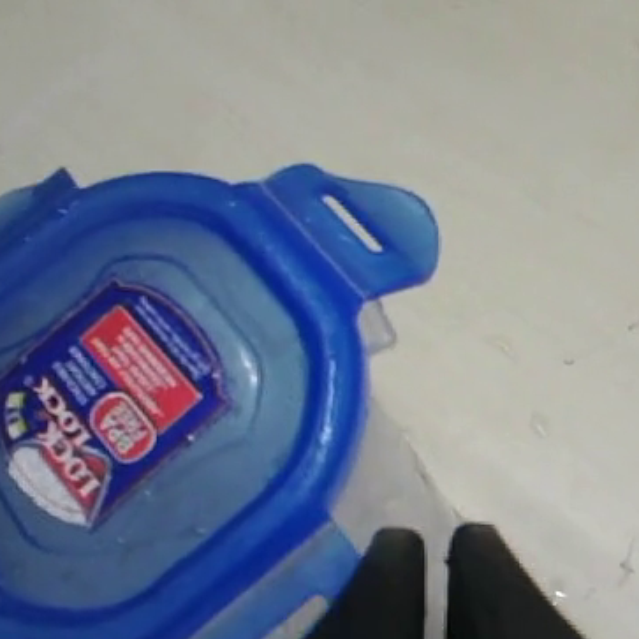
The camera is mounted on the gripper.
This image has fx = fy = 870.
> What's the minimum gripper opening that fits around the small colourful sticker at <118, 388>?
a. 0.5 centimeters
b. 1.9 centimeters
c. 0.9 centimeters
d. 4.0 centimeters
d
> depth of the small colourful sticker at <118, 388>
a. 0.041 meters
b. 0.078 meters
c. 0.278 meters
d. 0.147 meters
d
